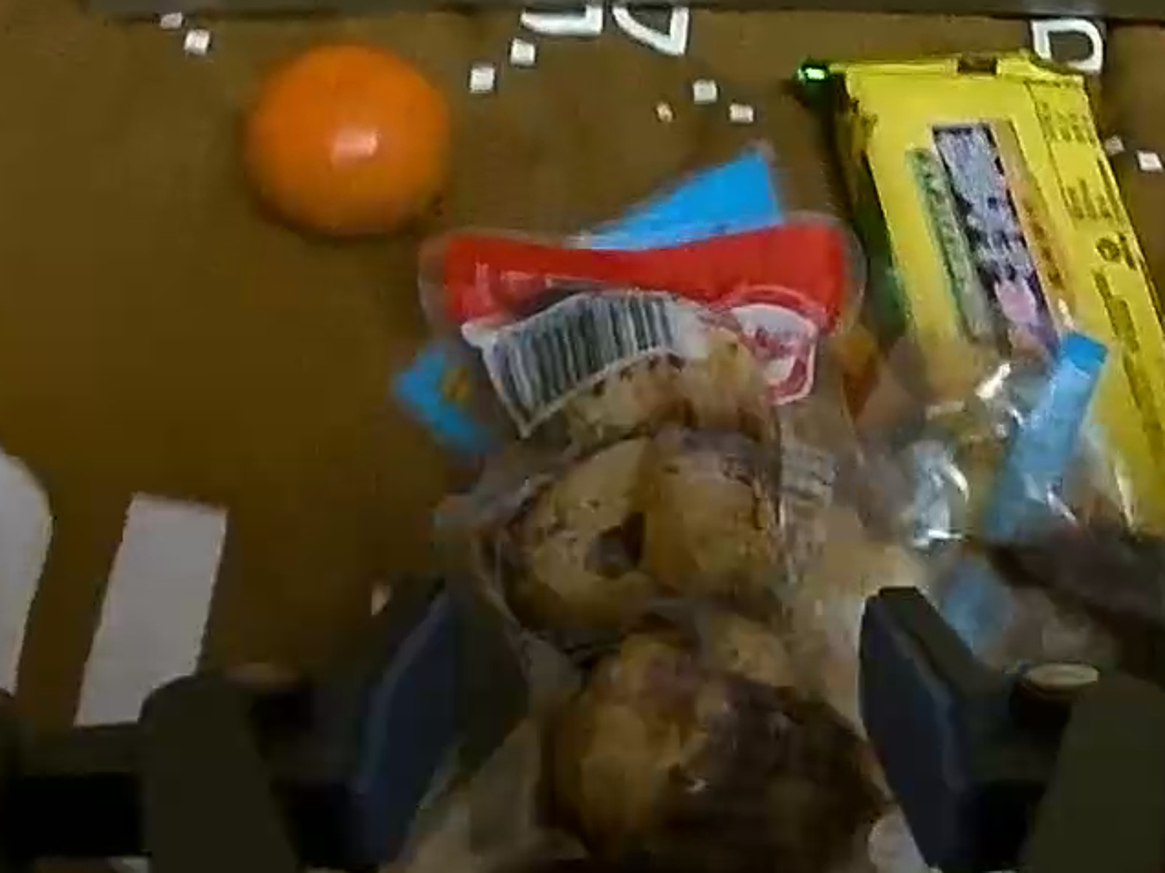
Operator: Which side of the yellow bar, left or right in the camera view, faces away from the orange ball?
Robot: Right.
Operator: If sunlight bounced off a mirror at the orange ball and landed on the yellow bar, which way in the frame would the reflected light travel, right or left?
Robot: Right.
